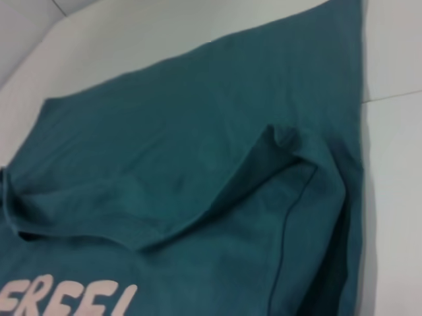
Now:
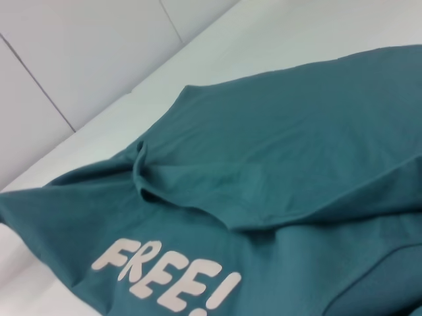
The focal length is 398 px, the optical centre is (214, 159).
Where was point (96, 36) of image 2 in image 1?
out of view
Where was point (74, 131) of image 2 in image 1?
out of view
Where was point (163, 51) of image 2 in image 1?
out of view
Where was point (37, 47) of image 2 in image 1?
out of view
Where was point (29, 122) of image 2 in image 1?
out of view
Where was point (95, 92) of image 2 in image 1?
out of view
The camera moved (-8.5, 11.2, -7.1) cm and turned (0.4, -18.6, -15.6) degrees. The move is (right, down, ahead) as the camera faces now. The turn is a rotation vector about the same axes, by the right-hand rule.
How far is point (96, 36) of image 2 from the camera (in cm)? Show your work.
In image 1: out of view, so can't triangulate
Depth by eye ~ 93.9 cm
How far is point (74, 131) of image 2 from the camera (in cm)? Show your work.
In image 1: out of view, so can't triangulate
Depth by eye ~ 93.5 cm
